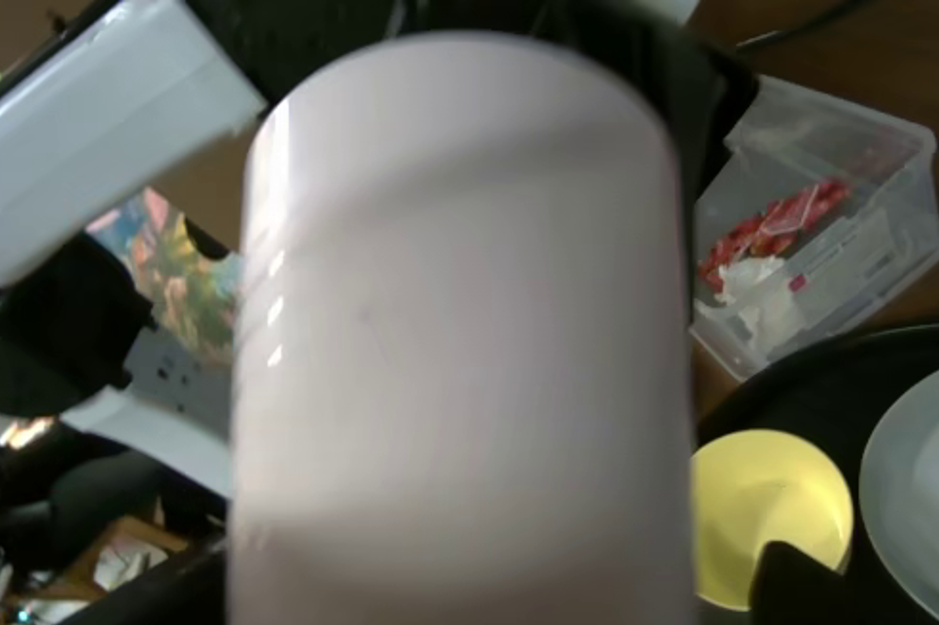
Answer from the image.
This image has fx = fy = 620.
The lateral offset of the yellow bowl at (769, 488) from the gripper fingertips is 19.7 cm to the right.
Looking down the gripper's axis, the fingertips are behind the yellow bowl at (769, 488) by 28.2 cm.
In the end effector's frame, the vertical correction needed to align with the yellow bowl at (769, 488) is 20.2 cm down.
